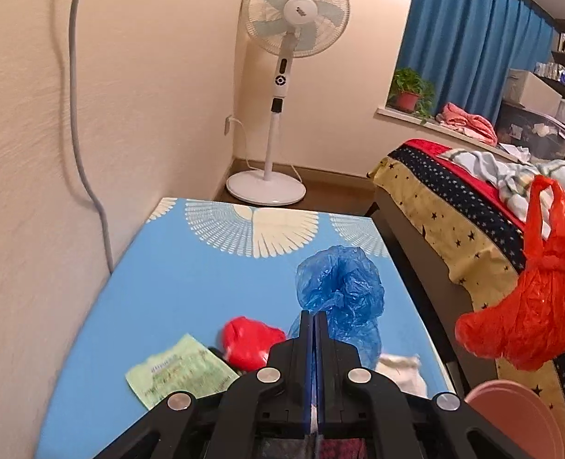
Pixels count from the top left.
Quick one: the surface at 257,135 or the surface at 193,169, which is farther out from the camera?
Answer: the surface at 257,135
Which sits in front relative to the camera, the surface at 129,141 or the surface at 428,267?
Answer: the surface at 129,141
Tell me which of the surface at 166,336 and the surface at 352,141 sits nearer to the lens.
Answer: the surface at 166,336
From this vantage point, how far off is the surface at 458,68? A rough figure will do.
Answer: 67 in
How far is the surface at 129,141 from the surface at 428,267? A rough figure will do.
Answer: 31 in
